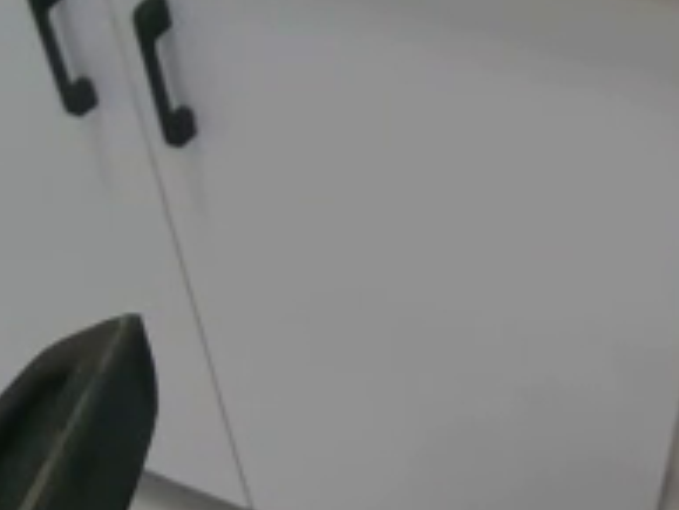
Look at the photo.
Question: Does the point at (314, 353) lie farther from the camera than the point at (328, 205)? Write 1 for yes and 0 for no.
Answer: 1

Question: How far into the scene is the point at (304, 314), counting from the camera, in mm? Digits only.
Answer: 815

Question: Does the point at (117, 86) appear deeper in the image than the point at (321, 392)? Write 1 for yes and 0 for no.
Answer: 0

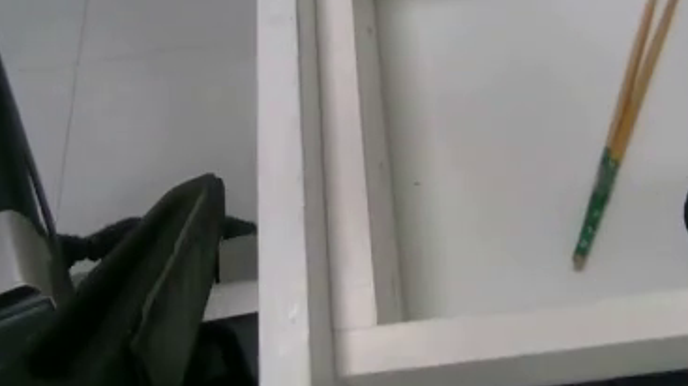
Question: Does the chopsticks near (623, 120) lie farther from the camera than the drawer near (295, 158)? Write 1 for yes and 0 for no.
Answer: 1

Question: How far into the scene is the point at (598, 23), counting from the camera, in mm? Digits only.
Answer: 422

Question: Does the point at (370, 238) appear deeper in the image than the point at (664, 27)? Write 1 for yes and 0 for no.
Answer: 0

